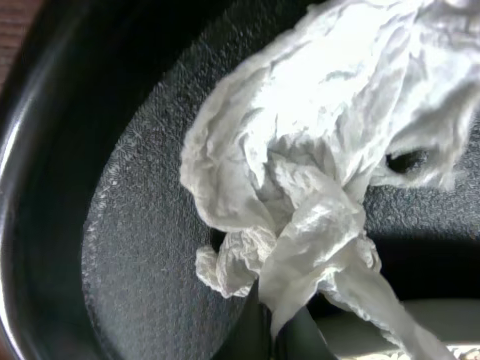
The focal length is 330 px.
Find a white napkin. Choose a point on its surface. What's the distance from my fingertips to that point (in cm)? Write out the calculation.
Where the fingertips would meet: at (274, 296), depth ≈ 9.5 cm
White napkin: at (367, 86), depth ≈ 7.5 cm
Forward = object depth - fingertip depth = 7.5 - 9.5 = -2.0 cm
Right of the fingertips ≈ 2.2 cm
Down from the fingertips ≈ -5.6 cm
Total distance = √(forward² + right² + down²) = √((-2.0)² + 2.2² + (-5.6)²) = 6.3 cm
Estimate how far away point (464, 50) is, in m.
0.07
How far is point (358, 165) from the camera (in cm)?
8.4
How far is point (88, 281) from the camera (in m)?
0.11
